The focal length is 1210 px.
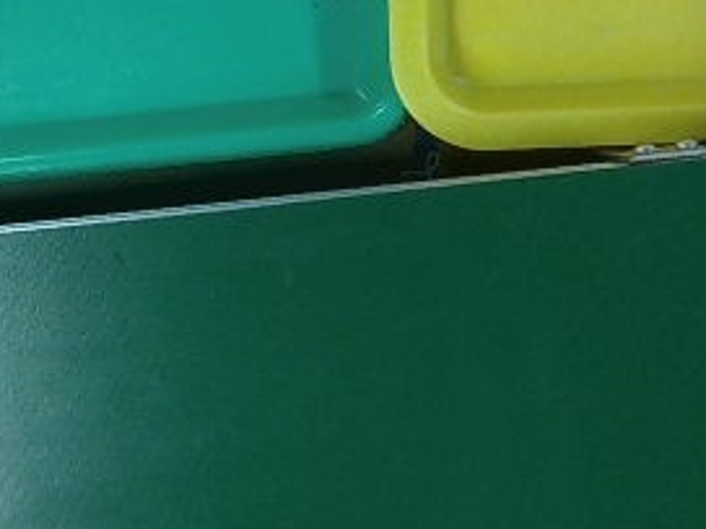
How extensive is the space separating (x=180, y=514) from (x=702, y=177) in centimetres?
21.9

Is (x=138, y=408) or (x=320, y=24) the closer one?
(x=138, y=408)

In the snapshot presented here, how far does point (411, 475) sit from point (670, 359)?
10.1 centimetres

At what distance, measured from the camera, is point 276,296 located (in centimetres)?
42.2

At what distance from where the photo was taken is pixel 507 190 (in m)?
0.42

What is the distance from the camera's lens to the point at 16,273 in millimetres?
416

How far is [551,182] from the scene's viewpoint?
42.0cm

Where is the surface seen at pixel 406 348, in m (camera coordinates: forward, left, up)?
(0.426, -0.019, -0.030)

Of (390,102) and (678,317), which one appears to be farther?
(390,102)

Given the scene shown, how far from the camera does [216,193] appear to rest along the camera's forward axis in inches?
19.08

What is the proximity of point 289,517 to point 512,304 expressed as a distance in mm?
110

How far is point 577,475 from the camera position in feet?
1.43

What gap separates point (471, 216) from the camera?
0.42 m

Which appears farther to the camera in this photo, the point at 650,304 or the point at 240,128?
the point at 240,128

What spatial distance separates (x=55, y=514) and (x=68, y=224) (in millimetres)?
105

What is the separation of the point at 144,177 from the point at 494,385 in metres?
0.16

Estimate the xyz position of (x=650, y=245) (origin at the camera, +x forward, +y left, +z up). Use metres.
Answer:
(0.425, -0.104, 0.007)

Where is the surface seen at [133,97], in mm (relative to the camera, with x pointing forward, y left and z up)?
(477, 87, 66)

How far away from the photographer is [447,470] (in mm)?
433

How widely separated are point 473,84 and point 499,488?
15.8 centimetres

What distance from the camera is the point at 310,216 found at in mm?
418
